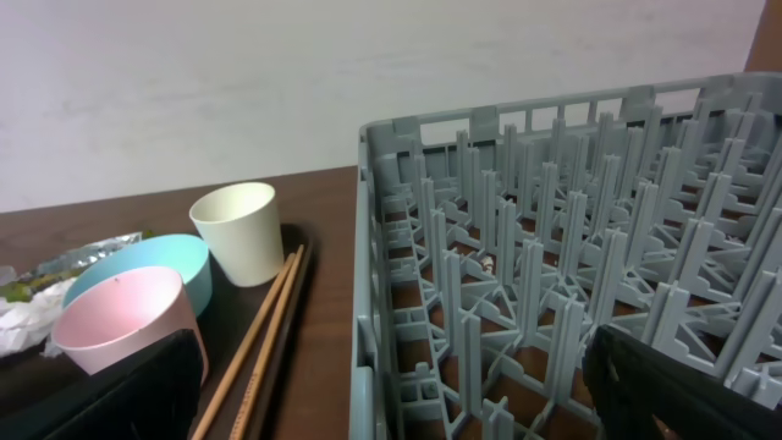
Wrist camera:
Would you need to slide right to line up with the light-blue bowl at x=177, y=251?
No
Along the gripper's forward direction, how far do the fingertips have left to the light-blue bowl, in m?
About 0.265 m
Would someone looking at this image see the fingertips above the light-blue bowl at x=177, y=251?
No
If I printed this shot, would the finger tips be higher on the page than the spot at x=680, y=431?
Yes
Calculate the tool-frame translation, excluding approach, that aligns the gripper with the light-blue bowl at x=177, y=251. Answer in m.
Left: 0.207 m, then down: 0.119 m
